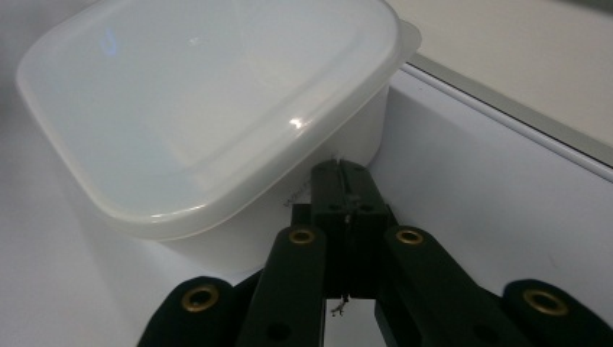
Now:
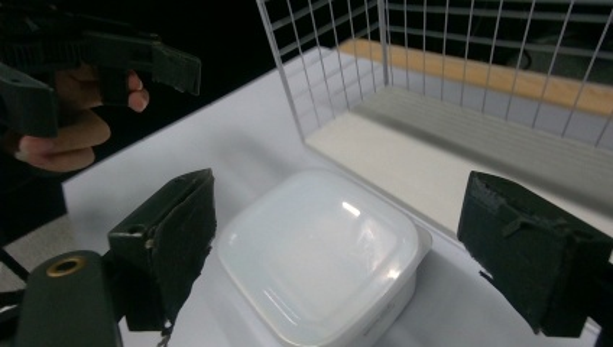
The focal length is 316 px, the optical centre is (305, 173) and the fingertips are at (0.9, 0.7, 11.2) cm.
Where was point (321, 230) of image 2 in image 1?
[211, 27]
